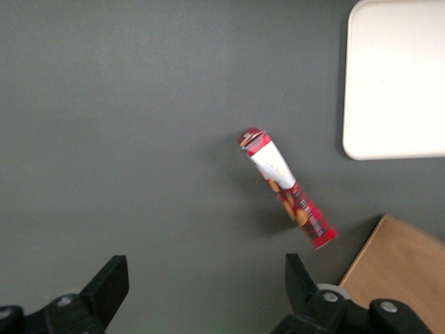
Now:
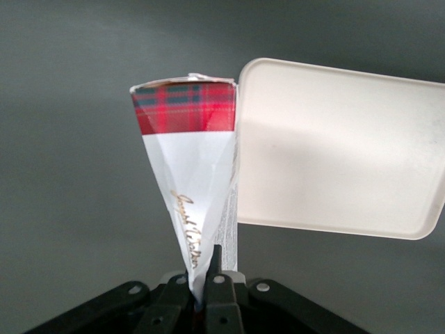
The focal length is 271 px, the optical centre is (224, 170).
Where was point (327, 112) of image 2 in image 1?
[428, 39]
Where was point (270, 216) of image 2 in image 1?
[384, 150]
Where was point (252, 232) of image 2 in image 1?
[368, 169]
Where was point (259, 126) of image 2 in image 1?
[365, 64]
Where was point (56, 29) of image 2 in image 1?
[182, 10]
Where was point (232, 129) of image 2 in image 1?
moved
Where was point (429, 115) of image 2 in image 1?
out of view
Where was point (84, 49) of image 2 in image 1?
[206, 22]
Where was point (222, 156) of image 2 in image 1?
moved
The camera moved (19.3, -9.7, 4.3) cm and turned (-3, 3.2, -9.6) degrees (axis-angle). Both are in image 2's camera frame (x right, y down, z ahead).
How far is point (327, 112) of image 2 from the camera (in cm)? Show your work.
In image 1: (428, 39)
Lens distortion: small
Without the rotation = (428, 39) rotated by (3, -3.2, 9.6) degrees = (429, 61)
Parallax in x = 429 − 327 = 102 px
Pixels from centre = 429 − 224 = 205 px
Depth = (focal length × move right − pixels from centre × move ahead) ÷ parallax = (271 × 19.3 − 205 × 4.3) ÷ 102 = (5230.3 − 881.5) ÷ 102 = 4348.8 ÷ 102 = 42.6 cm
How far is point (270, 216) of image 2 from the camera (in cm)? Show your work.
In image 1: (384, 150)
Lens distortion: small
Without the rotation = (384, 150) rotated by (3, -3.2, 9.6) degrees = (367, 162)
Parallax in x = 367 − 270 = 97 px
Pixels from centre = 367 − 224 = 143 px
Depth = (focal length × move right − pixels from centre × move ahead) ÷ parallax = (271 × 19.3 − 143 × 4.3) ÷ 97 = (5230.3 − 614.9) ÷ 97 = 4615.4 ÷ 97 = 47.6 cm
